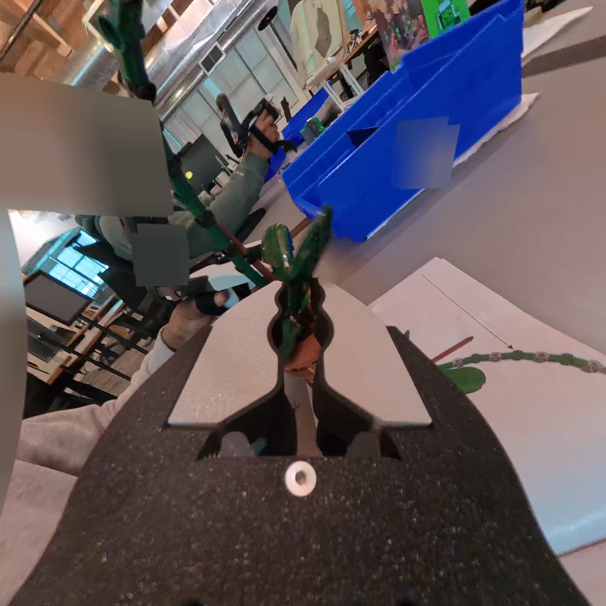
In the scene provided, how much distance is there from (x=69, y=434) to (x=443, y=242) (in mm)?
521

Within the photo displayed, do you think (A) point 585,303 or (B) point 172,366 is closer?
(B) point 172,366

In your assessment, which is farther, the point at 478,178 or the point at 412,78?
the point at 412,78

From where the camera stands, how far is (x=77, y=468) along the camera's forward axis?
12.59 inches

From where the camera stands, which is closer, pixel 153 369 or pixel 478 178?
pixel 478 178

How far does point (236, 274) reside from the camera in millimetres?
214

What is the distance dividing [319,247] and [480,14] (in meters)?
0.41

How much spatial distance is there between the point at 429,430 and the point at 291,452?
0.604 feet

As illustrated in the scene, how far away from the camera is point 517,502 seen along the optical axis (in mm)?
50

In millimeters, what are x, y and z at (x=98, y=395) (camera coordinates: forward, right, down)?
(2013, -1621, 733)

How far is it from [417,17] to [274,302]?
800mm

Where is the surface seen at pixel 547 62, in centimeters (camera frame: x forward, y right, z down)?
(34.2, 32.9, -32.3)

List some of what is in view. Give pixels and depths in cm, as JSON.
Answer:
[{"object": "open instruction booklet", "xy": [535, 430], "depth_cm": 12.6}]

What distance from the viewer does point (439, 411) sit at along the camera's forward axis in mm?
66

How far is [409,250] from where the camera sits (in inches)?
11.21

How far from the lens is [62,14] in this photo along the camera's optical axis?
320.0 centimetres

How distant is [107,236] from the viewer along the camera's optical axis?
0.69 metres

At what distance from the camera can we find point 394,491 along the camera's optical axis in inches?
1.87
